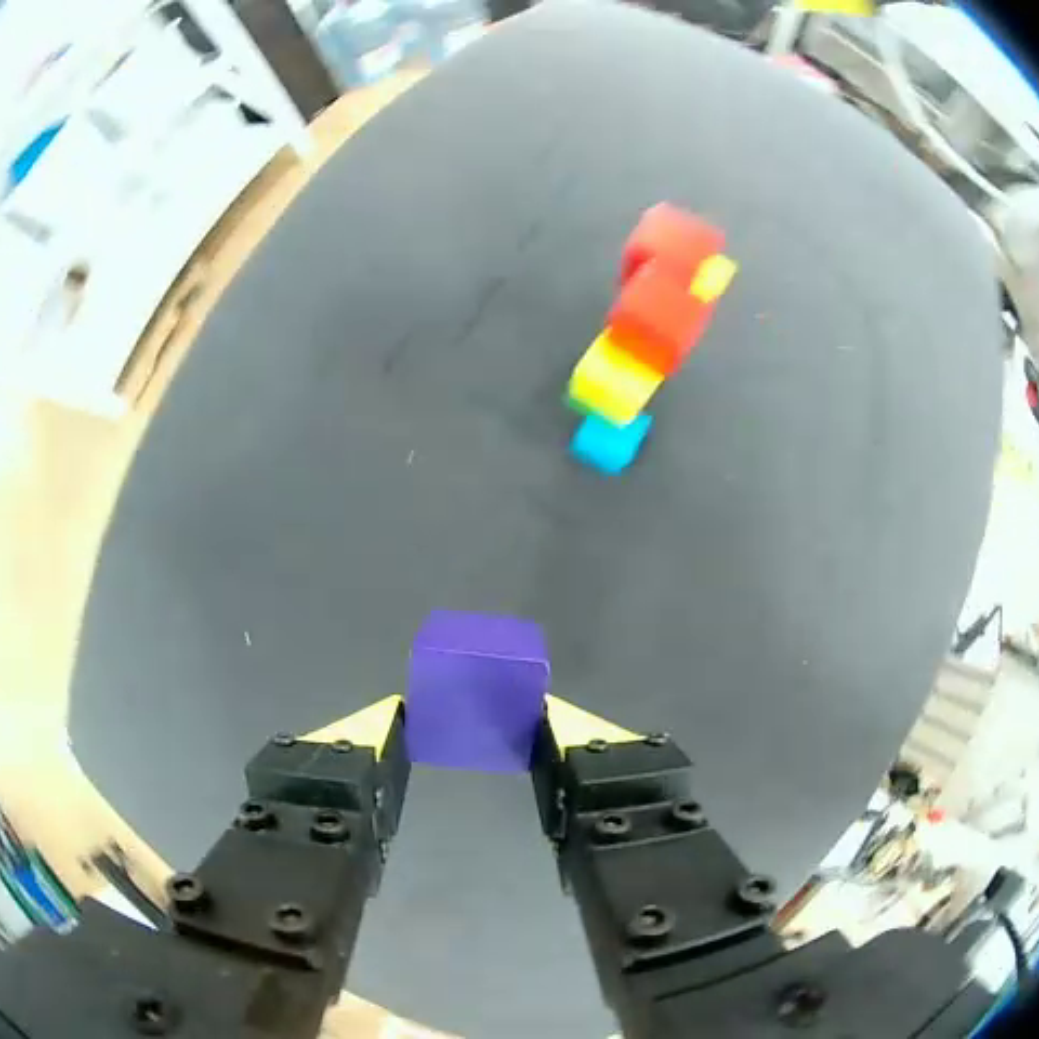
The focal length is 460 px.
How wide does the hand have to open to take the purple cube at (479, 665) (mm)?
30
